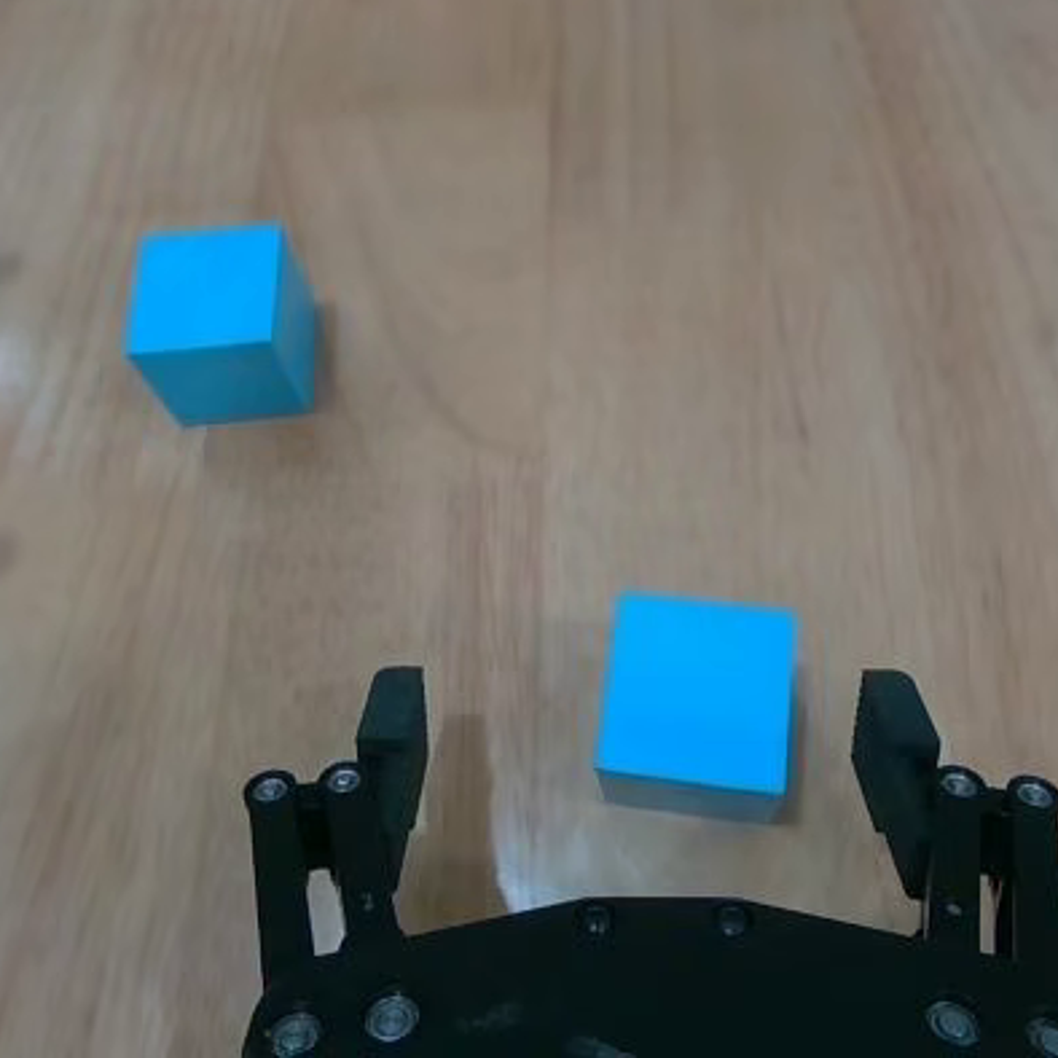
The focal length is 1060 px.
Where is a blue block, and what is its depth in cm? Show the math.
Location: (699, 699)
Edge pixels: (689, 812), (712, 601)
Span in pixels = sqrt((712 - 689)^2 + (812 - 601)^2) = 212 px
Real span ≈ 3.6 cm
Depth = focal length * real span / span in pixels = 1060 * 3.6 / 212 = 18.0 cm
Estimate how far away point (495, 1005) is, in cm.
10.4
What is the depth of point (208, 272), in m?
0.221
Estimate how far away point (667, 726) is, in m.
0.169
